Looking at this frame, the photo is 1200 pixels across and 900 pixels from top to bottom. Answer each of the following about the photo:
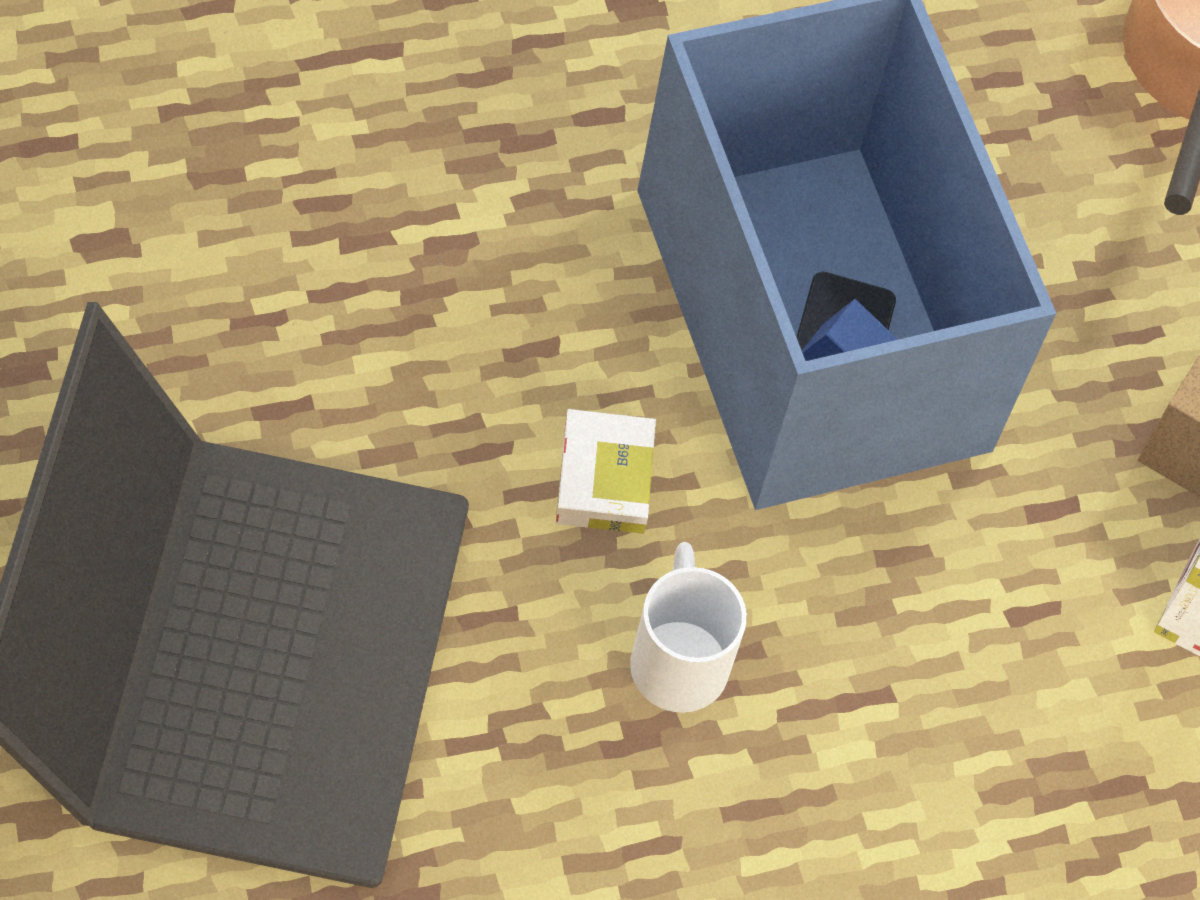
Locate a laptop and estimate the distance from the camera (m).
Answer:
[217, 631], 2.227 m

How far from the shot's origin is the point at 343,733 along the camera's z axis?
220.0 centimetres

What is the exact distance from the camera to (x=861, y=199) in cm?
246.6

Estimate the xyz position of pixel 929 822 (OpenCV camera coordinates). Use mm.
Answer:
(244, 275, 2224)

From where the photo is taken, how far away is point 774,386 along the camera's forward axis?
2199 mm

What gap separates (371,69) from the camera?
2.48 metres

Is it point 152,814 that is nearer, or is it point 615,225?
point 152,814

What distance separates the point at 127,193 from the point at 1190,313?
0.86 m

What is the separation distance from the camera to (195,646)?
2220mm

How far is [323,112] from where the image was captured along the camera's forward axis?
2.46 meters

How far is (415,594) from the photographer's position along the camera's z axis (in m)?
2.26

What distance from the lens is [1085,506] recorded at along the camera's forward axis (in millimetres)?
2358

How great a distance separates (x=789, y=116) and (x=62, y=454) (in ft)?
2.19

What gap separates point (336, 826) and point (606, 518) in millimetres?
319

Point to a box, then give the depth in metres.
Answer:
(606, 471), 2.299 metres

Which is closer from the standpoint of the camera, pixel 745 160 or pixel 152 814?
pixel 152 814

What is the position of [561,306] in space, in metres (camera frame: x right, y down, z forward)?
(-0.031, -0.114, 2.396)

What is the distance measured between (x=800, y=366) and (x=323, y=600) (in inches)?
15.90
